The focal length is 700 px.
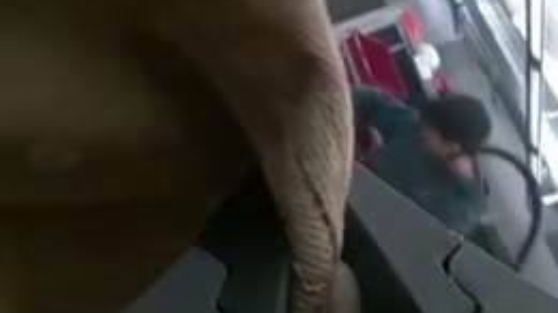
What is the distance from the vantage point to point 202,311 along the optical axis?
0.063 m

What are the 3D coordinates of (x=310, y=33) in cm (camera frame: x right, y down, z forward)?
(0.4, -1.6, 8.7)

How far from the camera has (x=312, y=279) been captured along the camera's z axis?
8.1 centimetres

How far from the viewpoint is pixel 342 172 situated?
0.286 ft

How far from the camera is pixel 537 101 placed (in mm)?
4855

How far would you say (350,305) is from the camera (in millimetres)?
85

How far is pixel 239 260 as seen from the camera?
7.3 cm

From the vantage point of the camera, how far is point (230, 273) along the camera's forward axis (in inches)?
2.76

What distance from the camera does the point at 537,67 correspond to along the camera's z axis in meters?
4.823

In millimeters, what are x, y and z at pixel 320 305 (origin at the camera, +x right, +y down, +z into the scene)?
(4, 16, 80)

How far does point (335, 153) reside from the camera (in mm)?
87
